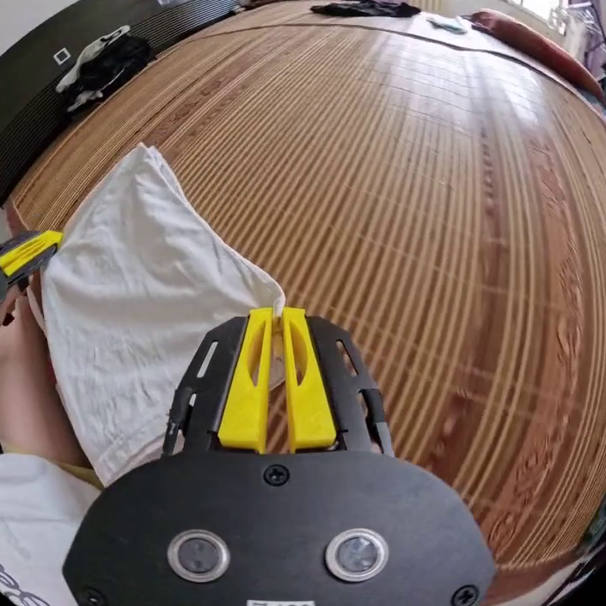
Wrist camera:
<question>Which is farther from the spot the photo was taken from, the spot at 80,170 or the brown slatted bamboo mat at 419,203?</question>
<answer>The spot at 80,170.</answer>
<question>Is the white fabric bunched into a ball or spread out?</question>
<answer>Mostly spread out</answer>
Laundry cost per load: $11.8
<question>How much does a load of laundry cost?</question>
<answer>A load of laundry costs $11.8.</answer>
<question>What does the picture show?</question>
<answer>Two black grippers with yellow fingers hold a white piece of fabric over a brown striped mat, with a person partly visible at the left.</answer>
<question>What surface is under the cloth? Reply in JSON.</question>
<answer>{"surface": "brown striped mat"}</answer>
